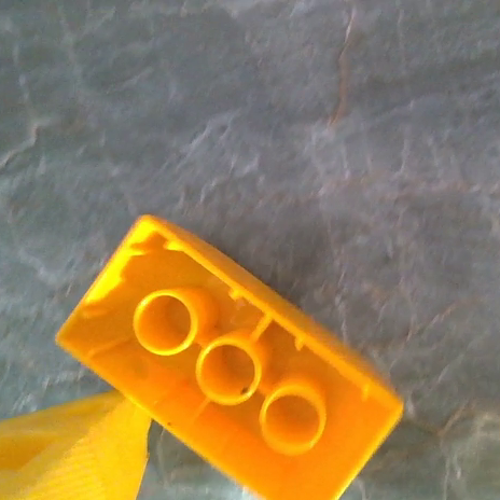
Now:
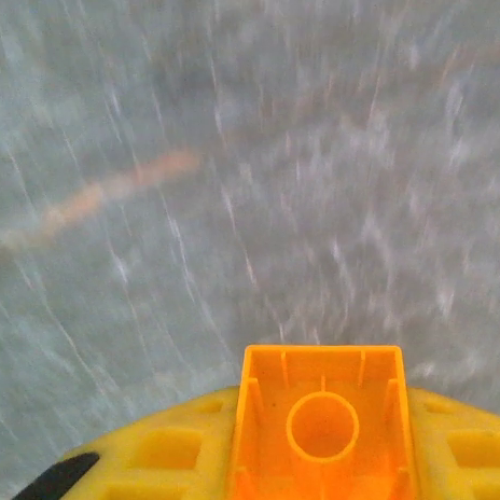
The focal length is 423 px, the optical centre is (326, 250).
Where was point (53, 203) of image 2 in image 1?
out of view
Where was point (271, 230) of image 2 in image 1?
out of view
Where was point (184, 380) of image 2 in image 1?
out of view
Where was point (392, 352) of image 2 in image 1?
moved
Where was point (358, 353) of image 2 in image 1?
moved
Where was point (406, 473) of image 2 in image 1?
moved
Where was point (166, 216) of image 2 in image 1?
out of view
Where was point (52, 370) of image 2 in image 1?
out of view
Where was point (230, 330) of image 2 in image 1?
out of view
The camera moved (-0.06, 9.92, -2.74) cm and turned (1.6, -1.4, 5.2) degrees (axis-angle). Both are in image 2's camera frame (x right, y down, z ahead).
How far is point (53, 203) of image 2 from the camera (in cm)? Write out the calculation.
In image 1: out of view, so can't triangulate
Estimated depth ≈ 13.4 cm
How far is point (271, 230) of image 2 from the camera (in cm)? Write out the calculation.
In image 1: out of view, so can't triangulate
Estimated depth ≈ 13.0 cm
